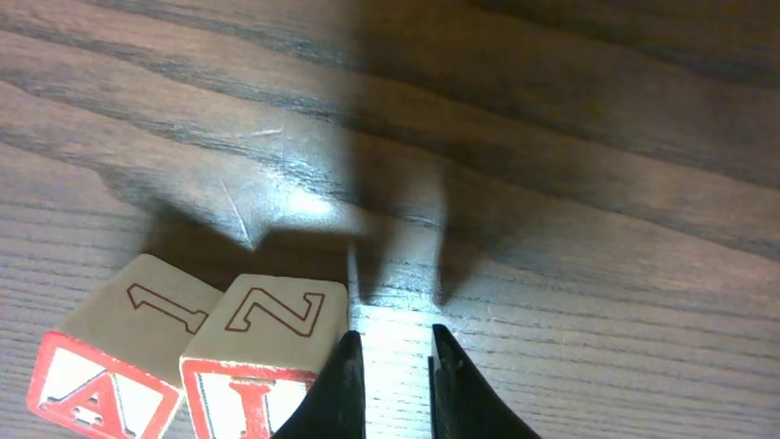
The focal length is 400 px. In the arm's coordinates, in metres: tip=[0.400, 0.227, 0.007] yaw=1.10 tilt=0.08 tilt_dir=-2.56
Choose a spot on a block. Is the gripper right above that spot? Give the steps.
Block: pixel (106, 390)
Going straight down, the gripper lands at: (389, 325)
Offset right in the image: about -0.062 m
Offset up in the image: about -0.001 m
Image right, in the arm's axes = (cos(yaw), sin(yaw)) = (cos(1.10), sin(1.10)) = (0.454, 0.891)
Image up, in the arm's axes = (-sin(yaw), cos(yaw)) = (-0.891, 0.454)
Move = offset right * image right + offset up * image up = -0.062 * (0.454, 0.891) + (-0.001) * (-0.891, 0.454) = (-0.027, -0.056) m
Goal = tip + move = (0.400, 0.227) + (-0.027, -0.056) = (0.373, 0.171) m
Length of the move = sqrt((-0.027)^2 + (-0.056)^2) = 0.062 m
Lined up (within 0.02 m)? 0.062 >= 0.02, so no
